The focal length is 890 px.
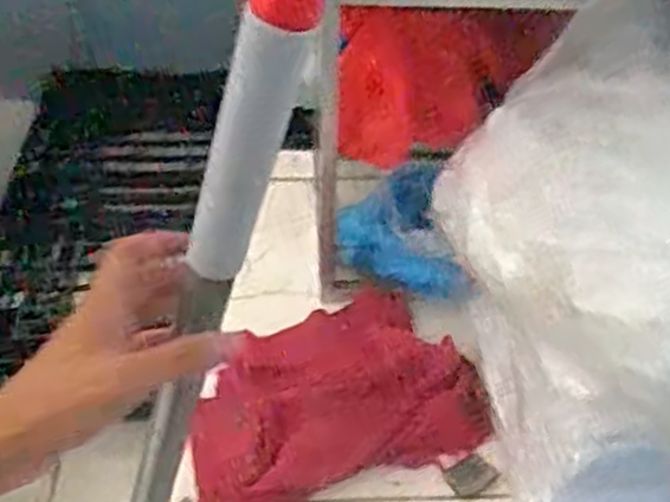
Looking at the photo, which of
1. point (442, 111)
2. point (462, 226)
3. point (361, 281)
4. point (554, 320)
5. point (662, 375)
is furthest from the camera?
point (361, 281)

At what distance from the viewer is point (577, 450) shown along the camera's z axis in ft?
1.982

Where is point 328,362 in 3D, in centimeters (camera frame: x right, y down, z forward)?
(-0.5, 9.7, 78.1)

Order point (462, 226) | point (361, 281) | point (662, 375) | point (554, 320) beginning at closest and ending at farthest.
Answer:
1. point (662, 375)
2. point (554, 320)
3. point (462, 226)
4. point (361, 281)

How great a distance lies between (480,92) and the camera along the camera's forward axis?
0.720 meters

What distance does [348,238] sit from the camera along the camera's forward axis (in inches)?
33.41

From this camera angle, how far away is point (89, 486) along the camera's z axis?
1.722 m

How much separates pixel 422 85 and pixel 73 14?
1.553m

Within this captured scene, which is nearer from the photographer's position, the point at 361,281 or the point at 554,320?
the point at 554,320

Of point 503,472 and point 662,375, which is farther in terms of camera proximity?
point 503,472

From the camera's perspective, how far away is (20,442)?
0.430m

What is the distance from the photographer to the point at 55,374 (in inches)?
17.54

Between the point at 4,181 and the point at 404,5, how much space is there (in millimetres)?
1719

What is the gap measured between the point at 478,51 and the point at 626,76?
0.508 feet

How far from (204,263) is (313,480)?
0.292 meters

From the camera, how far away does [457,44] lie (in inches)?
27.20

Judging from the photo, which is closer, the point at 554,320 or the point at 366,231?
the point at 554,320

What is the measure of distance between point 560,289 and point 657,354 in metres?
0.072

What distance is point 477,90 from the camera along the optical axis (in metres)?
0.719

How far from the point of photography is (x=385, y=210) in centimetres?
83.5

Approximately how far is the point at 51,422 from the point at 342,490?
0.317 meters

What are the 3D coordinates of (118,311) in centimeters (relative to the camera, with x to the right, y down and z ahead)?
(-12.2, 3.5, 52.2)

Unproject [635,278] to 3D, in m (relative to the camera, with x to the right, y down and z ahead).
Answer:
(0.169, 0.016, 0.491)
